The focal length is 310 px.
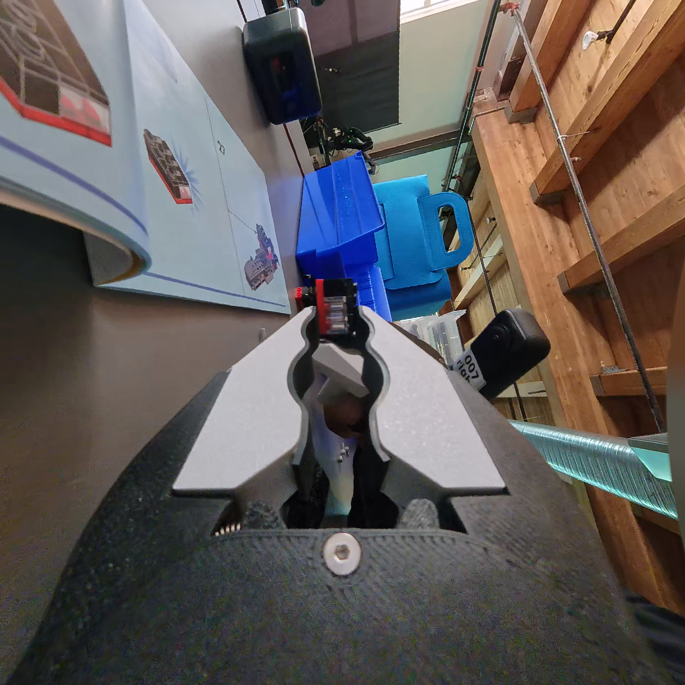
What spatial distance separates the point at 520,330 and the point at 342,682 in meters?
0.232

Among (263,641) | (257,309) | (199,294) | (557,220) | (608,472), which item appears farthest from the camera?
(557,220)

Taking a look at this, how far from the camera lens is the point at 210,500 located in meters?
0.062

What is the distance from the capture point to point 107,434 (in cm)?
8.0

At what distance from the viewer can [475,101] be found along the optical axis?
14.365 ft

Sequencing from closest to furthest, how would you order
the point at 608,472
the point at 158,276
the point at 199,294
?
the point at 158,276 < the point at 199,294 < the point at 608,472

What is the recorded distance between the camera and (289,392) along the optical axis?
3.42 inches

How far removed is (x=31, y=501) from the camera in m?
0.061

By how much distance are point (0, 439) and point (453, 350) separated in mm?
2007

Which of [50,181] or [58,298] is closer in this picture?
[50,181]

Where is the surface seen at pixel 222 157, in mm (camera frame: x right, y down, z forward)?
(-72, -110, 185)

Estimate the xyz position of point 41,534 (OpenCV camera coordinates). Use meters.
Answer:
(-0.060, 0.038, 0.062)

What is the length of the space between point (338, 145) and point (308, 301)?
382.5 centimetres

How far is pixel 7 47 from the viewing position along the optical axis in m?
0.044

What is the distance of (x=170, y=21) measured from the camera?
155 mm

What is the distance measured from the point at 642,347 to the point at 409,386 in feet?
13.665

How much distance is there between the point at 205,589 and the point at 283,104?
40.2 centimetres

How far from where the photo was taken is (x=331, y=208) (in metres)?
0.402

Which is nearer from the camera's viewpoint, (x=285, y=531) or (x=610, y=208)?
(x=285, y=531)

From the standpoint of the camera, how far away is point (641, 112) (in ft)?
8.853

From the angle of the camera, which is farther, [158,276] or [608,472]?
[608,472]

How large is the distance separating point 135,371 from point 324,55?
4614mm

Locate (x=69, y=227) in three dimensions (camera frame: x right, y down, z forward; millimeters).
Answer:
(-70, -30, 80)
